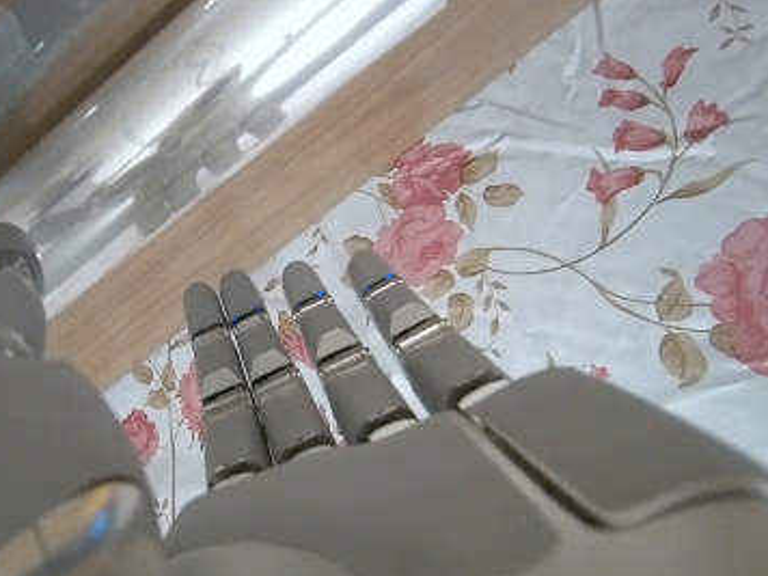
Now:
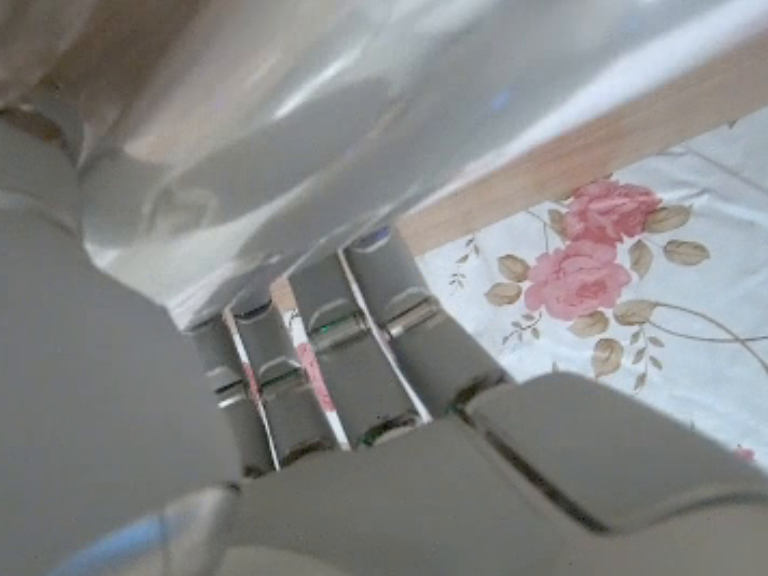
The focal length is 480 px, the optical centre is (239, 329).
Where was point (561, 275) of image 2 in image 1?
[402, 243]
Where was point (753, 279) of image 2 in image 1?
[564, 205]
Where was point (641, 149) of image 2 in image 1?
[440, 109]
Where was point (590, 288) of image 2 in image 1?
[429, 249]
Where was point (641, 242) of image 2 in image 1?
[463, 195]
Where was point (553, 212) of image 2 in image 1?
[382, 186]
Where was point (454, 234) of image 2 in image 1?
[299, 227]
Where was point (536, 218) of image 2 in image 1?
[368, 195]
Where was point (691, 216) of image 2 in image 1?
[499, 161]
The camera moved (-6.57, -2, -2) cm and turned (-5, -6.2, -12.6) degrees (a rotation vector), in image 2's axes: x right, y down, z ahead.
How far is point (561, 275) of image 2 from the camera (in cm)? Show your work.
Match in image 1: (402, 243)
Lens distortion: small
Without the rotation = (402, 243) rotated by (5, 6.2, 12.6) degrees = (486, 241)
Parallax in x = 486 - 561 = -75 px
Pixels from centre = 486 - 239 = 247 px
Depth = (focal length * move right - pixels from centre * move ahead) / parallax = (480 * (-6.57) - 247 * (-2)) / (-75) = (-3153.6 - (-494)) / (-75) = -2659.6 / (-75) = 35.5 cm
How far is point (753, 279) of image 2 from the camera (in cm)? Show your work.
Match in image 1: (564, 205)
Lens distortion: small, but non-square pixels can throw off triangulation
Depth ~ 30.4 cm
